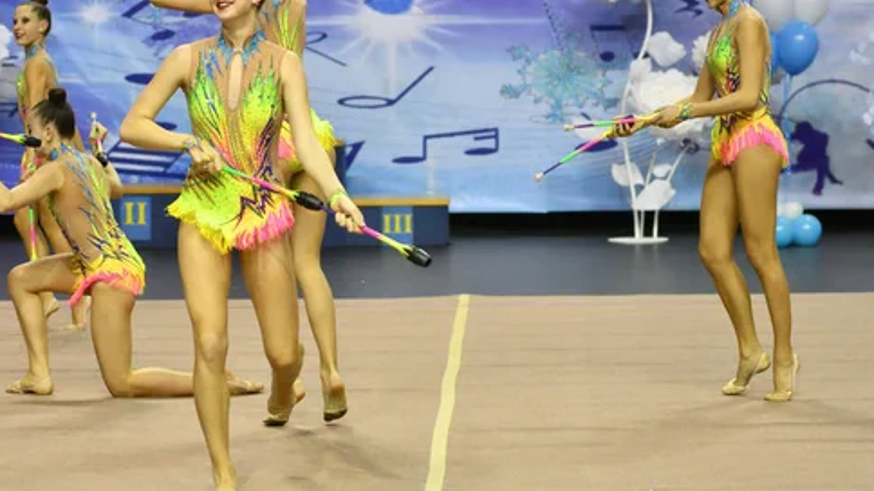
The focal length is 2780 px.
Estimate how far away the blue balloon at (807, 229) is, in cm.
1644.3
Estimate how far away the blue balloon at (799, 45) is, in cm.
1612.0
